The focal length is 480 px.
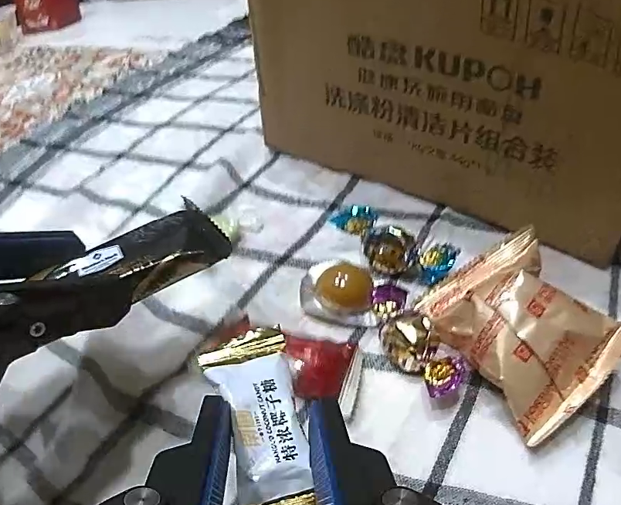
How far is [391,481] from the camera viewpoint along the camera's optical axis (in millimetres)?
88

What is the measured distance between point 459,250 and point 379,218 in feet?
0.20

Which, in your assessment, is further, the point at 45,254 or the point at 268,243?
the point at 268,243

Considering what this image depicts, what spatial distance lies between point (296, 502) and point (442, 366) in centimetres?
9.6

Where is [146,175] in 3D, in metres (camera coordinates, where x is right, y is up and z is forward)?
(-0.114, 0.055, 0.318)

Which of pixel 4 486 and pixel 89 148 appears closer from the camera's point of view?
pixel 4 486

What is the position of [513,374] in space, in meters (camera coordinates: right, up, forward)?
(0.079, -0.046, 0.169)

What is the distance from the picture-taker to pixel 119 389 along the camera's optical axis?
19.0 centimetres

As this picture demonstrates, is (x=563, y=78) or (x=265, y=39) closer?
(x=563, y=78)

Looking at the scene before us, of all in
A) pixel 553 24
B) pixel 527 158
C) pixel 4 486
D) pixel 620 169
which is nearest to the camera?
pixel 4 486

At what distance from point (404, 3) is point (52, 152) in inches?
12.22

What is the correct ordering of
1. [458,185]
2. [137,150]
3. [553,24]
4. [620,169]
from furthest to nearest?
[137,150]
[458,185]
[620,169]
[553,24]

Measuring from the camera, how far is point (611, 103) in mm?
177

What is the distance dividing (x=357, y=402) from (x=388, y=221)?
11.6 centimetres

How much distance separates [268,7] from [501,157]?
0.15 meters

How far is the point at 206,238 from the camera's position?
0.556 ft

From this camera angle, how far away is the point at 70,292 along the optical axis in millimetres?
134

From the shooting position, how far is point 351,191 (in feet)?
0.96

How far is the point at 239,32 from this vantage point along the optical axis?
57.9cm

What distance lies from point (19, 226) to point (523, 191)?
31.6 centimetres

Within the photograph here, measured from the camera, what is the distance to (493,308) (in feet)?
0.59

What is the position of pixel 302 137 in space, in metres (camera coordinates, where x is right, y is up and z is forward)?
(-0.005, 0.074, 0.301)

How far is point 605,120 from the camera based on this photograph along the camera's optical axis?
18.3 cm
